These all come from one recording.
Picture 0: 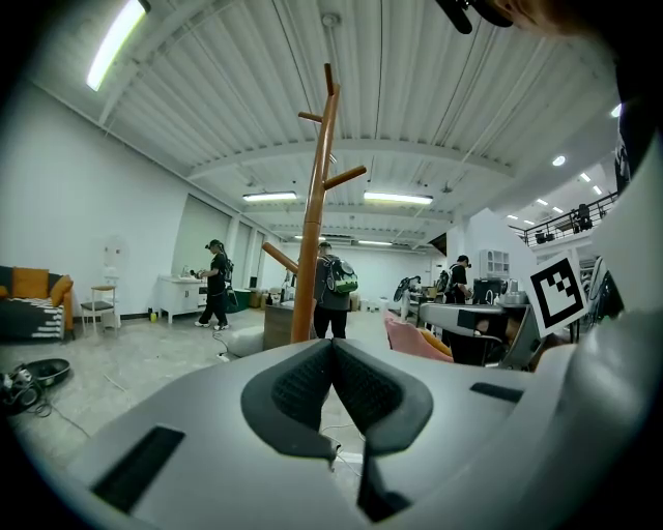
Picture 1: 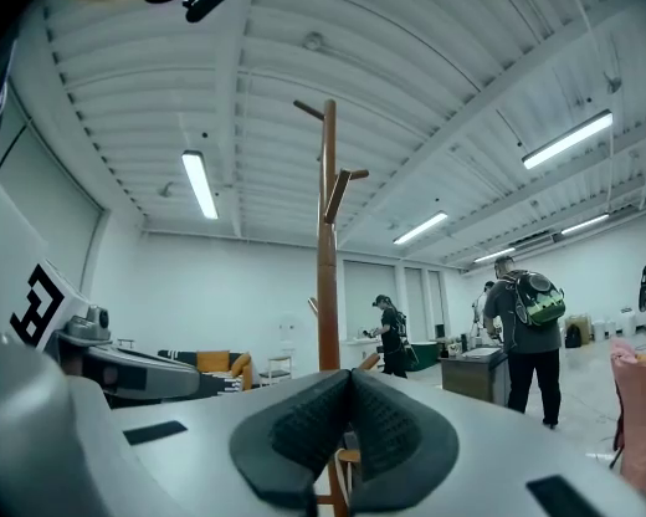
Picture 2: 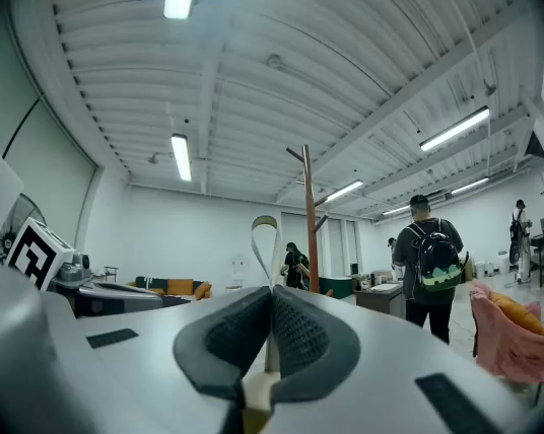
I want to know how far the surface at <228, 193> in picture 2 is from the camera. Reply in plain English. Roughly 471 centimeters from the viewpoint.
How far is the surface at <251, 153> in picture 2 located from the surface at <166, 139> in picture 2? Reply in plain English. Approximately 178 centimeters.
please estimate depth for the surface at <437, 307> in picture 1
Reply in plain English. Somewhere near 535 centimeters.
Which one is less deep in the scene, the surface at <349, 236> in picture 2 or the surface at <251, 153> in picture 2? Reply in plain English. Pretty sure it's the surface at <251, 153> in picture 2.
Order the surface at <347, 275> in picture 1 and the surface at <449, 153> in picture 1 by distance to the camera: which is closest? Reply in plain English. Should be the surface at <449, 153> in picture 1.
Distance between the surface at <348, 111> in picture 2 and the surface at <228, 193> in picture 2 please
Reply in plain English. approx 387 centimeters
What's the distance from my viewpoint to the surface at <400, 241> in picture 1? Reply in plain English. About 409 centimeters.
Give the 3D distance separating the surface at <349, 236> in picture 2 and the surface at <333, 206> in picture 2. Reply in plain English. About 166 centimeters.
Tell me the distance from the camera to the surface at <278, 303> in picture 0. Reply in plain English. I'd say 204 centimeters.
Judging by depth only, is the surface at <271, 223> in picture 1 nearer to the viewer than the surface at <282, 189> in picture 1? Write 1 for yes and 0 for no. 0
